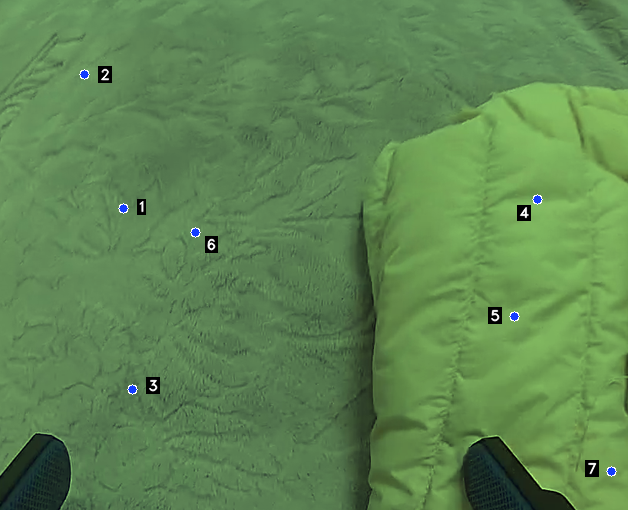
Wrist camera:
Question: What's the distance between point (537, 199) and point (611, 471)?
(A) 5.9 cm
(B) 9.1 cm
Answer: B

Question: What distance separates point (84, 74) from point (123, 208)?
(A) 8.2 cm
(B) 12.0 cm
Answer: B

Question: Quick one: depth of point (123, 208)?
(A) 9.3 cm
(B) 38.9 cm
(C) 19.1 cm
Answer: C

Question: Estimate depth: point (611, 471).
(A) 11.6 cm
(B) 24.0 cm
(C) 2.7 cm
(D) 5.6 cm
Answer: A

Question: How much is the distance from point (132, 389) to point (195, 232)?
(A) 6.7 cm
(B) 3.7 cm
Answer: A

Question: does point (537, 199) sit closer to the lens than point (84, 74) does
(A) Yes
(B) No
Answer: A

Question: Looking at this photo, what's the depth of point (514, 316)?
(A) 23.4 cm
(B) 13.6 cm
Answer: B

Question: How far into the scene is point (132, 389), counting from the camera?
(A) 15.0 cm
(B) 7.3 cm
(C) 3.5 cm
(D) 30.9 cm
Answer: A

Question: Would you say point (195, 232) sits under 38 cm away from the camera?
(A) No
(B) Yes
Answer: B

